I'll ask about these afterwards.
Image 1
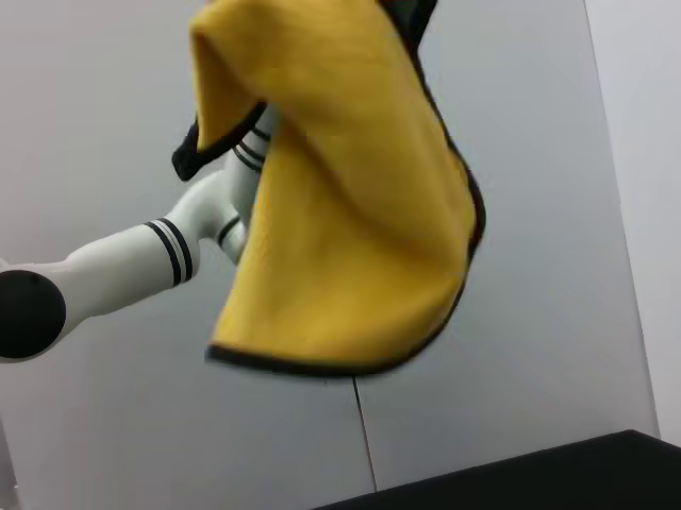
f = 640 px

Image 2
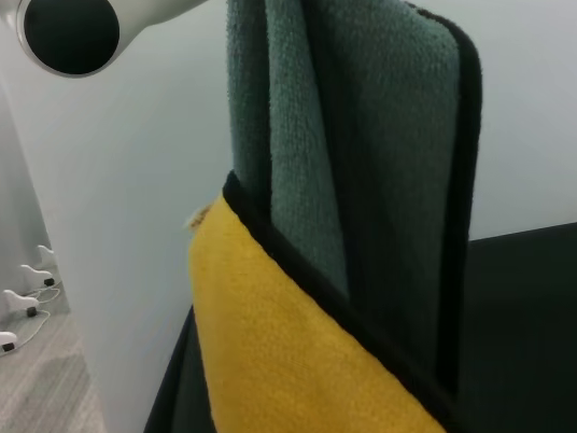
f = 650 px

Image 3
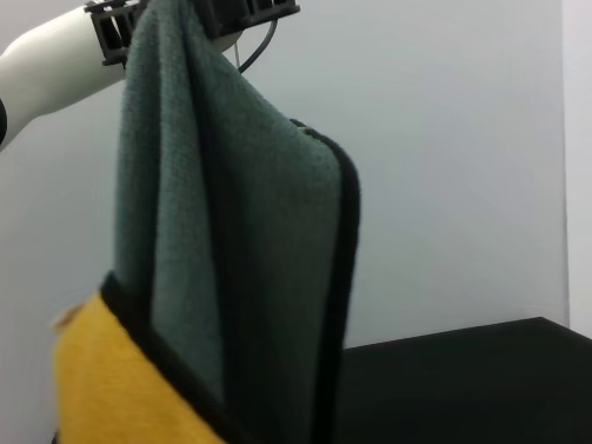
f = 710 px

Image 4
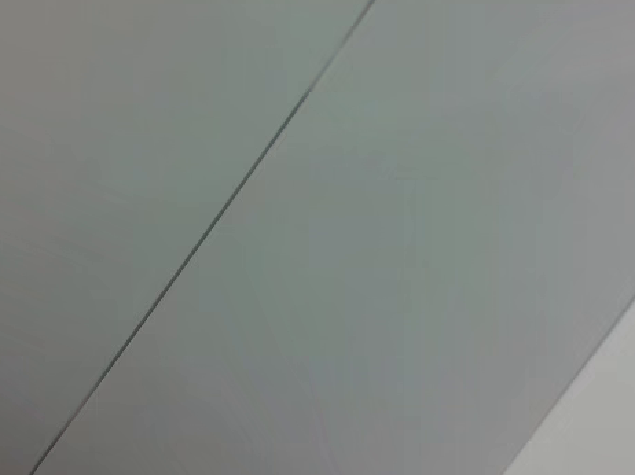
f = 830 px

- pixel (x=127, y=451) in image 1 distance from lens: 78.8 cm
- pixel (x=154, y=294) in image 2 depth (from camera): 87.6 cm
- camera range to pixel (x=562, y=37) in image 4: 75.9 cm
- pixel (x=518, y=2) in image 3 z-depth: 87.5 cm
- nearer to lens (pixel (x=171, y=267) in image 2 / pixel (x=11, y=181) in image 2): pixel (x=171, y=267) in image 2
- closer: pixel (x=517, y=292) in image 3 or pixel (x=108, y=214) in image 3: pixel (x=108, y=214) in image 3
